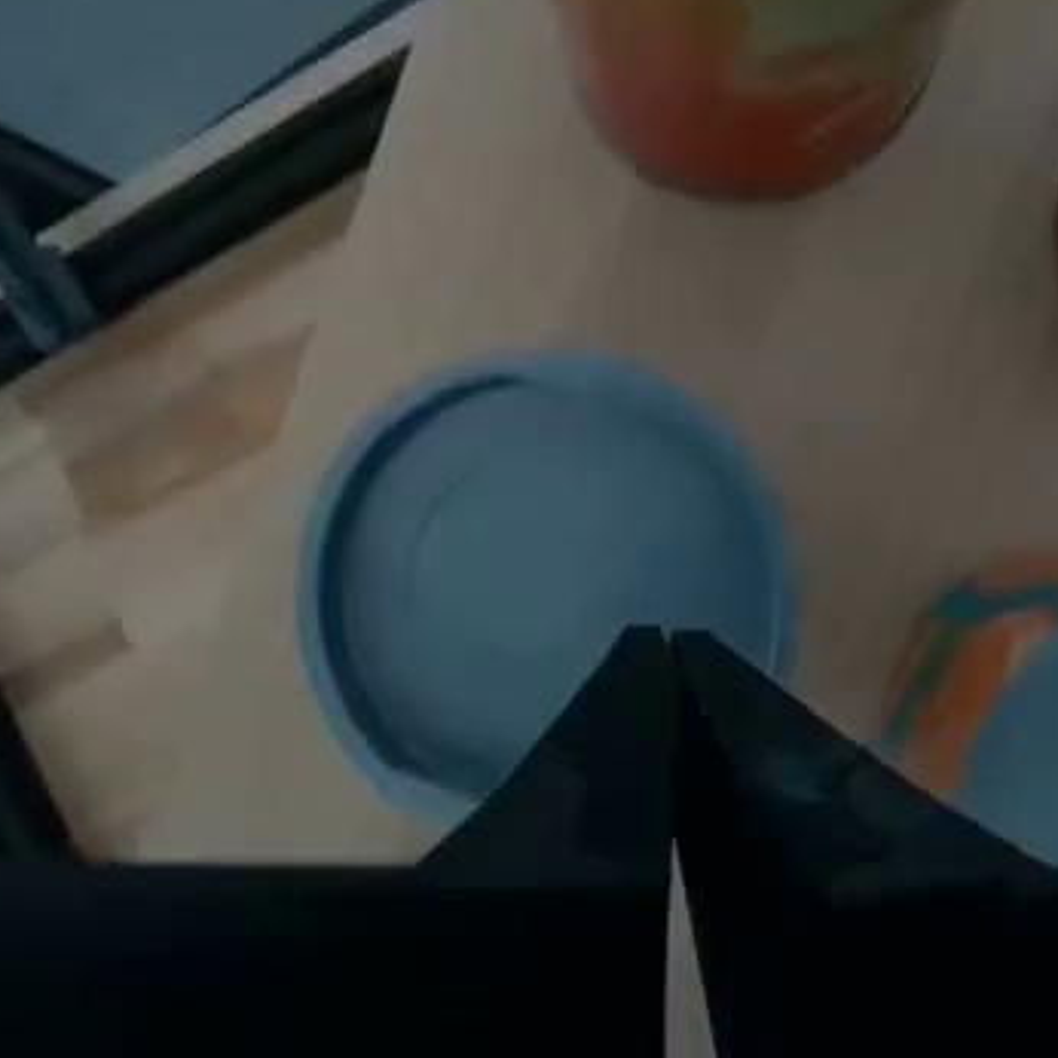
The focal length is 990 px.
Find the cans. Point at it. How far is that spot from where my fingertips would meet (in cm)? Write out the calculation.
Where the fingertips would meet: at (685, 689), depth ≈ 11.0 cm
Cans: at (542, 573), depth ≈ 12.1 cm
Ahead = object depth − fingertip depth = 12.1 − 11.0 = 1.1 cm
Right of the fingertips ≈ -1.6 cm
Down from the fingertips ≈ -1.2 cm
Total distance = √(ahead² + right² + down²) = √(1.1² + (-1.6)² + (-1.2)²) = 2.3 cm
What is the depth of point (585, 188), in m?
0.17
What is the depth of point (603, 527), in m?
0.12
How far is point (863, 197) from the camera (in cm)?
16.9
